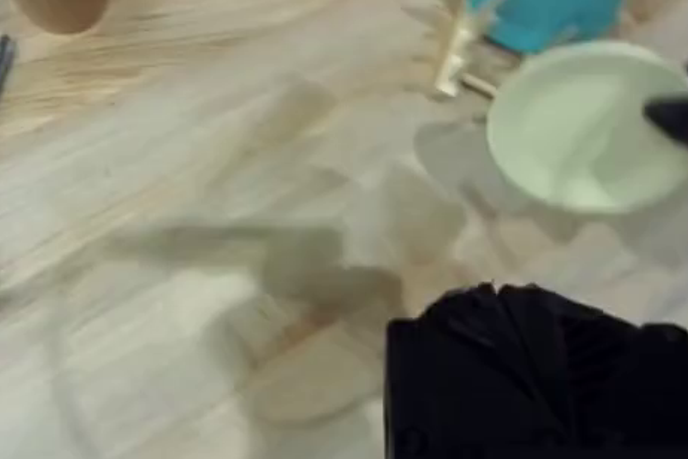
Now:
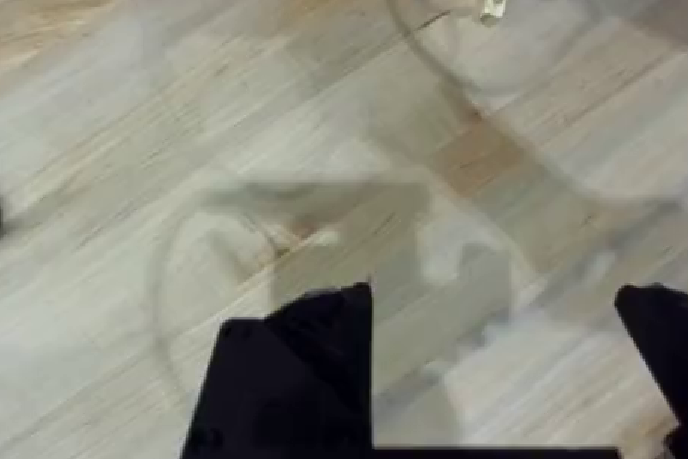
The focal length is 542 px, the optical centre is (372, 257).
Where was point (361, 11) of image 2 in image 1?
[390, 107]
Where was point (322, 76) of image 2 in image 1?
[350, 167]
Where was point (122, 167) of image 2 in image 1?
[135, 244]
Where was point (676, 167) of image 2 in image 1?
[669, 277]
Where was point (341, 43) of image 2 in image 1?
[370, 137]
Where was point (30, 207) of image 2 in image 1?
[25, 282]
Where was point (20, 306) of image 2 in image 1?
[0, 391]
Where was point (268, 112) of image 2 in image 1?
[294, 198]
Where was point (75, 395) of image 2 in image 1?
out of view
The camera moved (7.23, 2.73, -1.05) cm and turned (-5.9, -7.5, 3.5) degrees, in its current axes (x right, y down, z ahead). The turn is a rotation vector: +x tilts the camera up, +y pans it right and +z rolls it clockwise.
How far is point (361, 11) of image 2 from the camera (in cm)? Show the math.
In image 1: (390, 107)
Lens distortion: small
With the camera's turn undone = (390, 107) rotated by (5.9, 7.5, -3.5) degrees = (452, 40)
Shift in x = 452 - 361 = 91 px
Pixels from centre = 452 - 372 = 80 px
Depth = (focal length · move right - pixels from centre · move ahead) / shift = (542 · 7.23 - 80 · (-1.05)) / 91 = (3918.66 - (-84)) / 91 = 4002.66 / 91 = 44.0 cm
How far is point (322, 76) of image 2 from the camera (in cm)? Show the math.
In image 1: (350, 167)
Lens distortion: small
With the camera's turn undone = (350, 167) rotated by (5.9, 7.5, -3.5) degrees = (414, 107)
Shift in x = 414 - 322 = 92 px
Pixels from centre = 414 - 372 = 42 px
Depth = (focal length · move right - pixels from centre · move ahead) / shift = (542 · 7.23 - 42 · (-1.05)) / 92 = (3918.66 - (-44.1)) / 92 = 3962.76 / 92 = 43.1 cm
